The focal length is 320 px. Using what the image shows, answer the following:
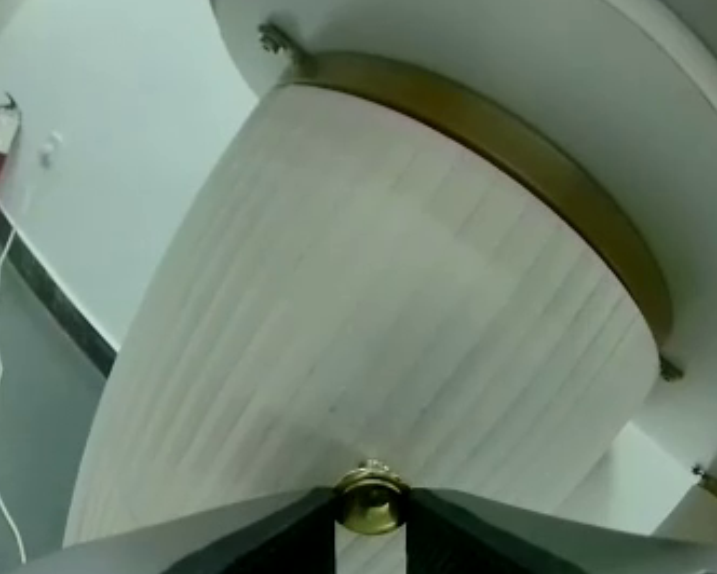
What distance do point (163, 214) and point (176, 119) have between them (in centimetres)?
26.4

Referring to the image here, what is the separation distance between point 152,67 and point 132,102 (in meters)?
0.118

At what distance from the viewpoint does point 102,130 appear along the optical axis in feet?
2.704

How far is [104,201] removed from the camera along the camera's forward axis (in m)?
0.810

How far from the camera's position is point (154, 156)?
2.589 feet

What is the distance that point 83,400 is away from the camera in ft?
2.370

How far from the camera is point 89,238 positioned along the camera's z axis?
32.08 inches

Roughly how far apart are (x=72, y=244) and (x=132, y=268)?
0.286 metres

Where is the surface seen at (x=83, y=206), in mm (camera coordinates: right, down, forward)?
(-826, -268, 824)

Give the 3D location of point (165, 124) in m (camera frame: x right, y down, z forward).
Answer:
(-0.520, -0.455, 0.789)

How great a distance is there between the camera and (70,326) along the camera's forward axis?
2.676 ft

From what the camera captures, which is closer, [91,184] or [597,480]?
[597,480]

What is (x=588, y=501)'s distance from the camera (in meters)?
0.598

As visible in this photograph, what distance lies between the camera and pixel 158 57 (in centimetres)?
80.7

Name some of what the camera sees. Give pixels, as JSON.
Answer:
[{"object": "small brass knob", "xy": [366, 495]}]

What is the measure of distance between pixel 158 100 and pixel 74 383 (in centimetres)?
82.8
